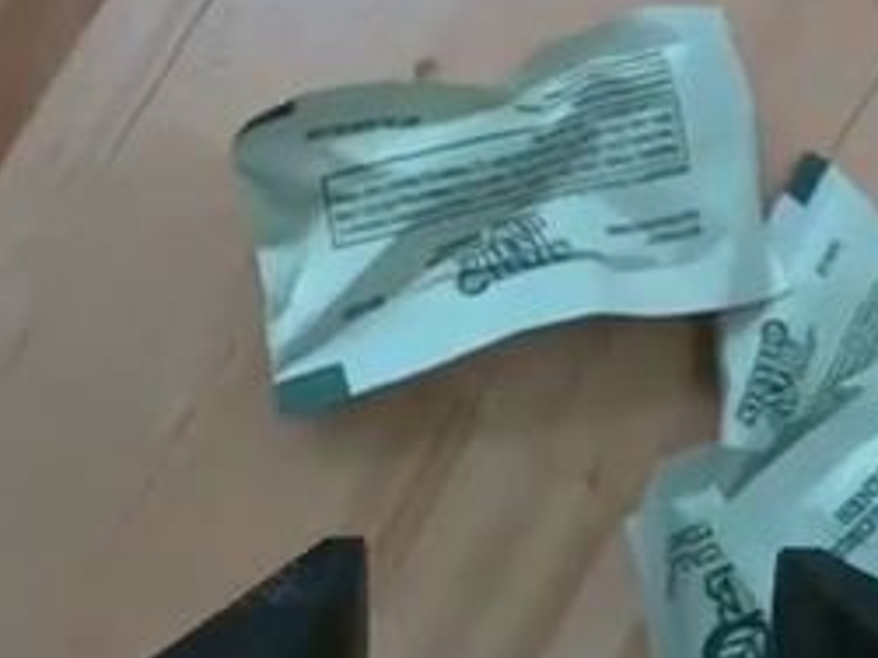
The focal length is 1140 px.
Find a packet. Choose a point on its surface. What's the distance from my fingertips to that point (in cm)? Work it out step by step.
Where the fingertips would meet: pixel (589, 607), depth: about 11.0 cm
Packet: pixel (470, 211), depth: about 12.8 cm
Ahead = object depth - fingertip depth = 12.8 - 11.0 = 1.8 cm
Right of the fingertips: about -1.2 cm
Down from the fingertips: about -4.1 cm
Straight-line distance = sqrt(ahead^2 + right^2 + down^2) = sqrt(1.8^2 + (-1.2)^2 + (-4.1)^2) = 4.6 cm
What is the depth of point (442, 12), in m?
0.128
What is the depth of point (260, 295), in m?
0.126
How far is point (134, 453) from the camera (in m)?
0.124
